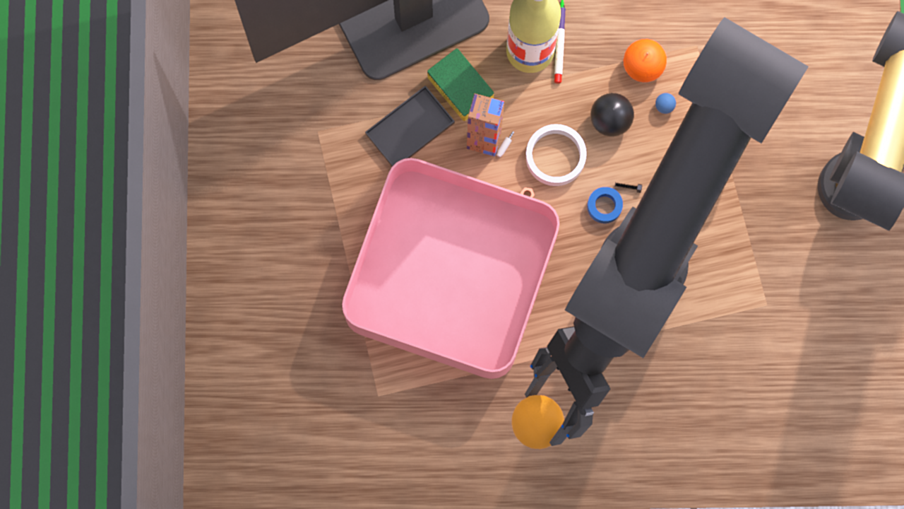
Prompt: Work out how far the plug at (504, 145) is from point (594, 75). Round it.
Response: 0.2 m

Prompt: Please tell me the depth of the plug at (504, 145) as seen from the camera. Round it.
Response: 3.1 m

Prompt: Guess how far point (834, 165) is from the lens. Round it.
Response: 3.1 m

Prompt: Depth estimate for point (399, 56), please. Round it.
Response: 3.1 m

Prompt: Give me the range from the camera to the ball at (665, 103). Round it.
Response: 3.1 m

